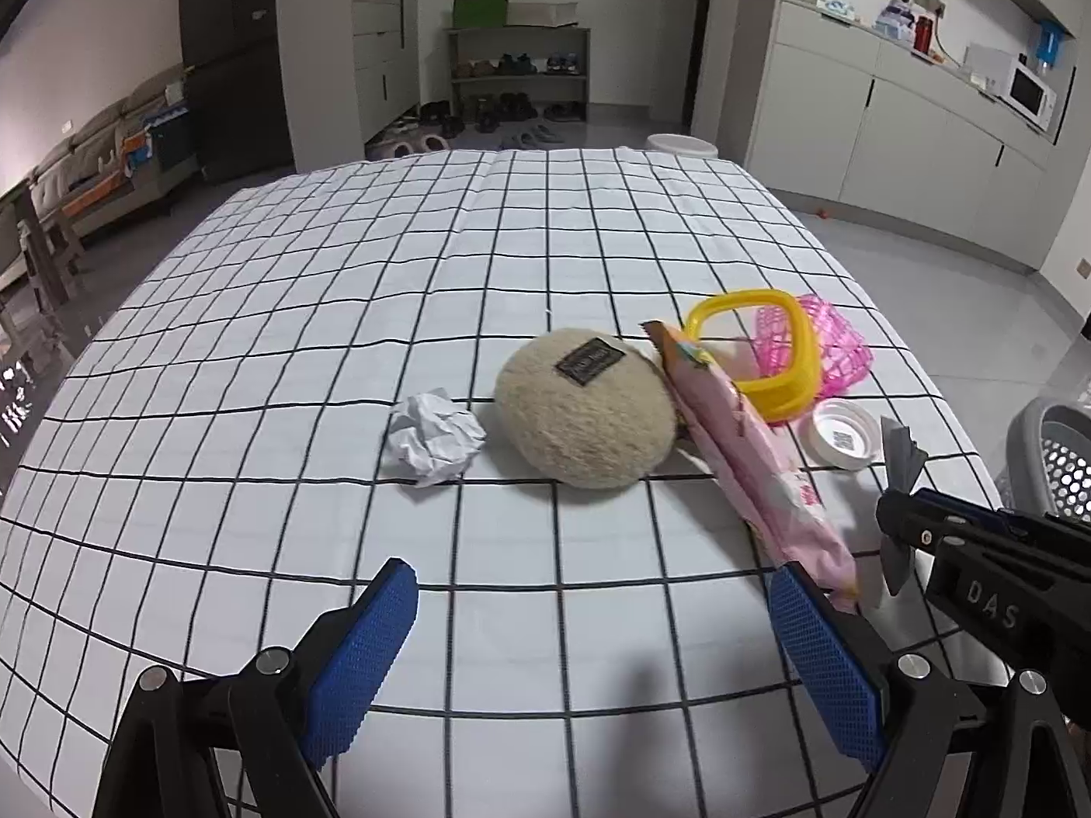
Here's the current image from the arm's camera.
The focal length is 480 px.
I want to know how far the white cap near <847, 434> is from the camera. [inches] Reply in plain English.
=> The distance between the lens and the white cap near <847, 434> is 9 in.
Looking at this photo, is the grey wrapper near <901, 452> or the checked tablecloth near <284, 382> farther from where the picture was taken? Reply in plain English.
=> From the camera's viewpoint, the farther of the grey wrapper near <901, 452> and the checked tablecloth near <284, 382> is the checked tablecloth.
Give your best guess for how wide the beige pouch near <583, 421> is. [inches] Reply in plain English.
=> From the image, the width of the beige pouch near <583, 421> is estimated at 3 in.
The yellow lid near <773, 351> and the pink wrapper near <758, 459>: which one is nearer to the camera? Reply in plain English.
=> Comparing the yellow lid near <773, 351> with the pink wrapper near <758, 459>, the nearer to the camera is the pink wrapper.
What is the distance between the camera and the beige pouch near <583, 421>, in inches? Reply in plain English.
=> The beige pouch near <583, 421> sits 7 in from the camera.
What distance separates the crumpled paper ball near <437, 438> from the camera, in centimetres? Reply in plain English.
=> The crumpled paper ball near <437, 438> lies at roughly 18 cm from the camera.
